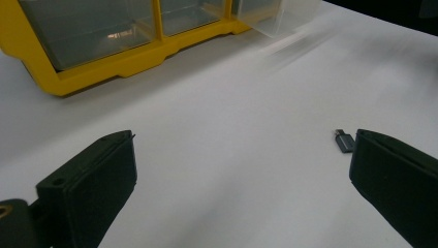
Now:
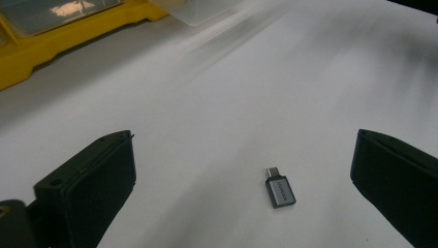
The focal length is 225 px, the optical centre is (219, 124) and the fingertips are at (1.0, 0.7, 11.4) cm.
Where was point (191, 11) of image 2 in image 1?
[273, 26]
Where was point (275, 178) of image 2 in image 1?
[343, 135]
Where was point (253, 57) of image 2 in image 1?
[314, 63]
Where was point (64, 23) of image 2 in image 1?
[187, 29]
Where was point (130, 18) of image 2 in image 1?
[223, 30]
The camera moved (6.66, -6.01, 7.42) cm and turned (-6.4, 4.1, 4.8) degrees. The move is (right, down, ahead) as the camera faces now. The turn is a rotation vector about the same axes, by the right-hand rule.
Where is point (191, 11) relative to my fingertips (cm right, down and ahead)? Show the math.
Match in image 1: (273, 26)
Lens distortion: small
Corrected for the turn = (273, 26) rotated by (6.4, -4.1, -4.8) degrees = (249, -8)
Parallax in x = 249 - 191 = 58 px
Pixels from centre = 249 - 219 = 30 px
Depth = (focal length * move right - pixels from centre * move ahead) / parallax = (225 * 6.66 - 30 * 7.42) / 58 = (1498.5 - 222.6) / 58 = 1275.9 / 58 = 22.0 cm
Right of the camera = (x - centre x) * depth / focal length = (191 - 219) * 22.0 / 225 = -2.7 cm
Down from the camera = (y - centre y) * depth / focal length = (11 - 124) * 22.0 / 225 = -11.0 cm
From the fingertips = (right, down, depth) - fingertips = (-2.7, -11.0, 22.0) - (1.0, 0.7, 11.4) = (-3.7, -11.7, 10.6) cm
Would closing now pinch that exact spot? no
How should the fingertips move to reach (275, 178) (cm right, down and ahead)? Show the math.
Match in image 1: (343, 135)
Lens distortion: small
Corrected for the turn = (343, 135) rotated by (6.4, -4.1, -4.8) degrees = (323, 100)
Parallax in y = 100 - 178 = -78 px
Pixels from centre = 100 - 124 = -24 px
Depth = (focal length * move down - pixels from centre * move ahead) / parallax = (225 * (-6.01) - (-24) * 7.42) / (-78) = (-1352.25 - (-178.08)) / (-78) = -1174.17 / (-78) = 15.1 cm
Right of the camera = (x - centre x) * depth / focal length = (275 - 219) * 15.1 / 225 = 3.8 cm
Down from the camera = (y - centre y) * depth / focal length = (178 - 124) * 15.1 / 225 = 3.6 cm
From the fingertips = (right, down, depth) - fingertips = (3.8, 3.6, 15.1) - (1.0, 0.7, 11.4) = (2.8, 2.9, 3.7) cm
Would closing now pinch that exact spot? no
